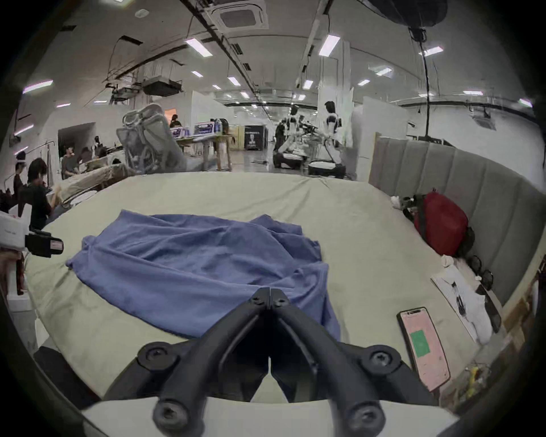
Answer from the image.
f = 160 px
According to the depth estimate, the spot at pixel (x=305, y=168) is 372 centimetres from the camera.
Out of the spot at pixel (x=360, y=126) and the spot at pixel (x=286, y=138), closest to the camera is the spot at pixel (x=360, y=126).
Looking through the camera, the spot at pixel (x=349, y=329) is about 19 centimetres away.
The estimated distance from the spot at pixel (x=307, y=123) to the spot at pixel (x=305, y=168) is 128 centimetres.
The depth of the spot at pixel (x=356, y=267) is 30 centimetres.
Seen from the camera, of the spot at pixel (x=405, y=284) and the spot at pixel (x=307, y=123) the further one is the spot at pixel (x=307, y=123).
